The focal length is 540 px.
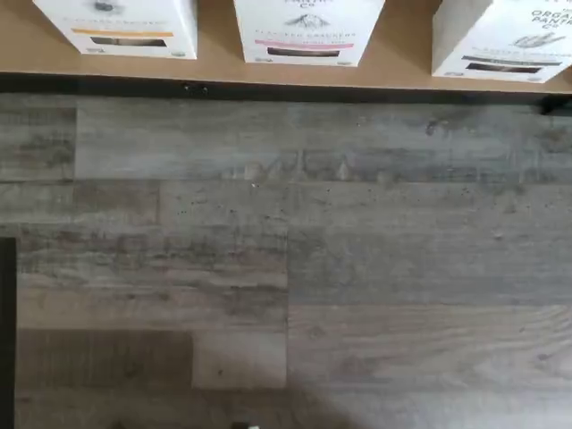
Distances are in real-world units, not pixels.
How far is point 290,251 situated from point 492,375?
0.273 m

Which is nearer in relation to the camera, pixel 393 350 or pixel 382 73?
pixel 382 73

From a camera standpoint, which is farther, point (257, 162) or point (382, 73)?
point (257, 162)

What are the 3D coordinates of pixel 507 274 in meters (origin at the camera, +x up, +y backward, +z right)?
(-0.059, -0.636, 0.250)

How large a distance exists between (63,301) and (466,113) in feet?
1.703

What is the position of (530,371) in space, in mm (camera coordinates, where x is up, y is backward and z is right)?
(-170, -628, 274)

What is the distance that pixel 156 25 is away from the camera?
492 millimetres

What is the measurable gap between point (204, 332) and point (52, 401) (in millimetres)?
185

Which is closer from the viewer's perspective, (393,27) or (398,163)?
(393,27)

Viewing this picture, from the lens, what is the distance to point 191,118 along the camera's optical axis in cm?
63.7

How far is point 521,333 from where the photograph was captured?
63.1cm

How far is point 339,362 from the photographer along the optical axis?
0.620m

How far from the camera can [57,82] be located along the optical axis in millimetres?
595

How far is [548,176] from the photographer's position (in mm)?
647

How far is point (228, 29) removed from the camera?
22.55 inches

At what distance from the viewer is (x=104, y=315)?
61.7 centimetres

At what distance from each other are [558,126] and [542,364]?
282mm

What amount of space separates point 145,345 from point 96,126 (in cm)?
25.9

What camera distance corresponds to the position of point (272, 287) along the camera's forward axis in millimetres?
624

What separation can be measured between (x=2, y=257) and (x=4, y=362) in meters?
0.118

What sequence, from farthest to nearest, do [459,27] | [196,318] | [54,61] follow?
1. [196,318]
2. [54,61]
3. [459,27]

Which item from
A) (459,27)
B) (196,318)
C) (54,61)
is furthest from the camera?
(196,318)

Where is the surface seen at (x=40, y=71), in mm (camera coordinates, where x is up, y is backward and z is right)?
(159, -564, -263)
